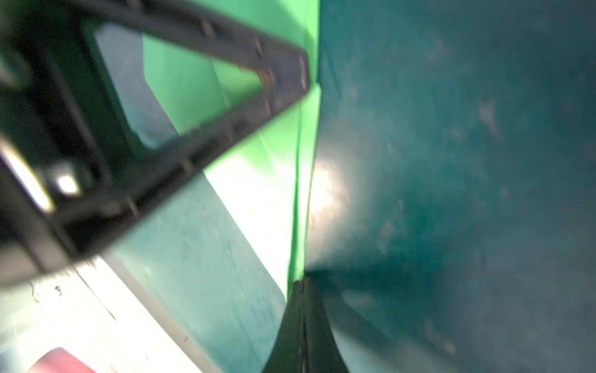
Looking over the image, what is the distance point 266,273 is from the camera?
10.5 cm

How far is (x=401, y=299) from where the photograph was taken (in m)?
0.08

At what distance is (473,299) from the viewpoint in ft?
0.24

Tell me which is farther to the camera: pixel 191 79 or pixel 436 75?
pixel 191 79

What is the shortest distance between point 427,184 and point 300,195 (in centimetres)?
4.6

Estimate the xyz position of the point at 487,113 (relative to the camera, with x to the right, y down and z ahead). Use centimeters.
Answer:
(5.6, -1.7, 6.2)

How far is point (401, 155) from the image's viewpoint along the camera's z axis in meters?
0.07

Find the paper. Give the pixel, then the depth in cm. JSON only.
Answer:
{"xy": [300, 180], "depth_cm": 8.6}

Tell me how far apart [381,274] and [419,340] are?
2.8 centimetres

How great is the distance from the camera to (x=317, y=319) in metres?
0.07

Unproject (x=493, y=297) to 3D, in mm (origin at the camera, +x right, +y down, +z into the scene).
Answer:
(65, 39, 70)

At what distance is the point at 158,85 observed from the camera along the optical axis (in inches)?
4.23

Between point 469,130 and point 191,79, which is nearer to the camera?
point 469,130

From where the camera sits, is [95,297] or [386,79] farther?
[95,297]

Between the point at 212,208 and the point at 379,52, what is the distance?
9.9cm

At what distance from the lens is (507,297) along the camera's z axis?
69 mm

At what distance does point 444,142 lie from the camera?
0.07 metres

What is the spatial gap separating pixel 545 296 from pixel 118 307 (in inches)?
10.08
